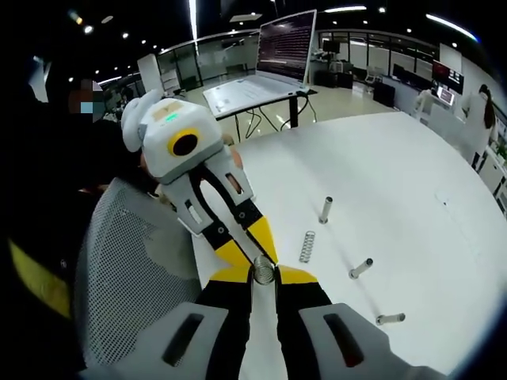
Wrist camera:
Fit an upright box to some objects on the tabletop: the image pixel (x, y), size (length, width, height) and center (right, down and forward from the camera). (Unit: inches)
- metal pin: [323, 218]; [0.6, 0.5, 2.2]; [4.6, 1.4, 10.1] in

